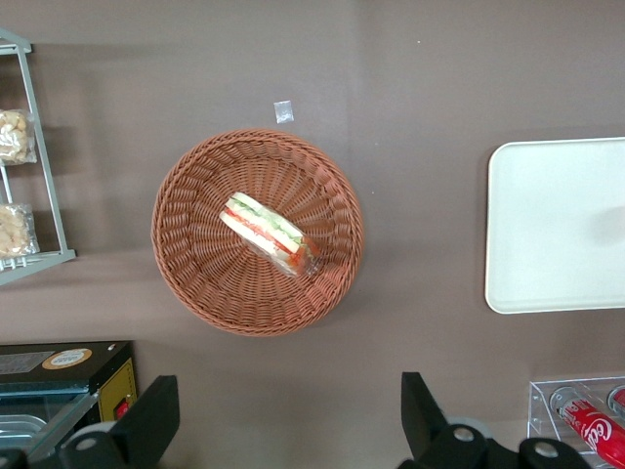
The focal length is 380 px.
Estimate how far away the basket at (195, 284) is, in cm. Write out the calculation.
True span: about 29.4 cm
Opposite edges: (151, 232), (362, 232)
Span in the image = 362 - 151 = 211 px
Distance = focal length * true span / span in the image = 380 * 29.4 / 211 = 52.9 cm
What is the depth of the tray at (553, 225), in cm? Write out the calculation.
True span: about 26.5 cm
Opposite edges: (554, 141), (554, 311)
Span in the image = 311 - 141 = 170 px
Distance = focal length * true span / span in the image = 380 * 26.5 / 170 = 59.2 cm
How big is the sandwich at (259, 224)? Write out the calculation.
True span: about 16.8 cm
Opposite edges: (228, 198), (314, 270)
Span in the image = sqrt((314 - 228)^2 + (270 - 198)^2) = 112 px
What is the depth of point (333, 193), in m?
0.542
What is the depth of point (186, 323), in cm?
61.1
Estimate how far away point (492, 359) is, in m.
0.621
